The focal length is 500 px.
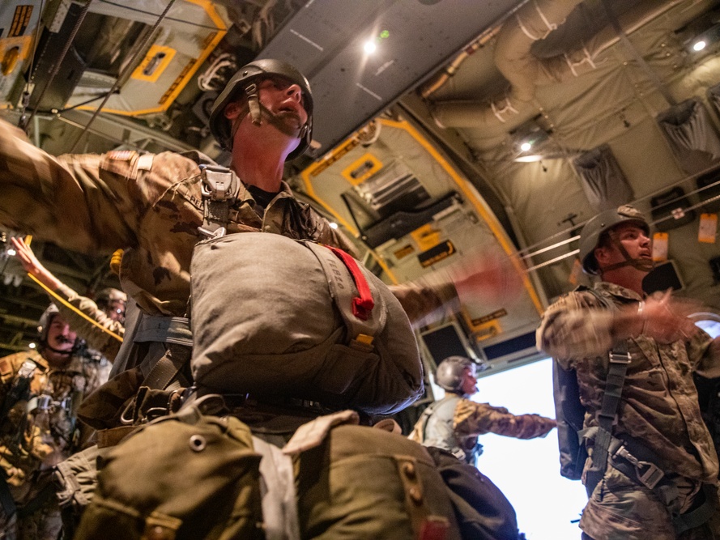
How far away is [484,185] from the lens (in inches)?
220

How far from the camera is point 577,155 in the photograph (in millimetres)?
5050

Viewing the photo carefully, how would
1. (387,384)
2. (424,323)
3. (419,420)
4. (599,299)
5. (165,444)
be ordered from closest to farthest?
(165,444), (387,384), (424,323), (599,299), (419,420)

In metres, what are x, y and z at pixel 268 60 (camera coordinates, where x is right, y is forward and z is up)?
(-0.37, 2.02, 0.84)

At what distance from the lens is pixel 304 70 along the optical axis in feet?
12.6

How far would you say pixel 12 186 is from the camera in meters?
1.28

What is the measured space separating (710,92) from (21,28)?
16.8ft

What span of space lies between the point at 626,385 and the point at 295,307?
2391 mm

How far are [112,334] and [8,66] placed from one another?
1852 mm

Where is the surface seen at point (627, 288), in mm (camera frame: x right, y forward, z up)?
(1714, 3255, -120)

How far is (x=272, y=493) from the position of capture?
895 millimetres

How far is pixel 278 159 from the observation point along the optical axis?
1927 mm

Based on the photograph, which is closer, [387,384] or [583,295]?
[387,384]

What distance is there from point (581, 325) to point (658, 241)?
117 inches

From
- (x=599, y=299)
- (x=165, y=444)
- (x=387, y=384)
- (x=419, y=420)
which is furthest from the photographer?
(x=419, y=420)

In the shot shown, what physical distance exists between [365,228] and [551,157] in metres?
2.11

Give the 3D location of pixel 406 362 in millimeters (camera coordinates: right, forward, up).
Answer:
(119, 1306, -239)

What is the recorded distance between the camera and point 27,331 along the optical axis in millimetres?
8368

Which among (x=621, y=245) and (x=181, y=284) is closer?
(x=181, y=284)

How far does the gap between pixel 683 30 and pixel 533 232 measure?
2216 mm

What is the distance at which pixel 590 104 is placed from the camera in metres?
4.91

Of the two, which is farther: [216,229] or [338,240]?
[338,240]

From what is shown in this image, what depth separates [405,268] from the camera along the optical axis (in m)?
5.80
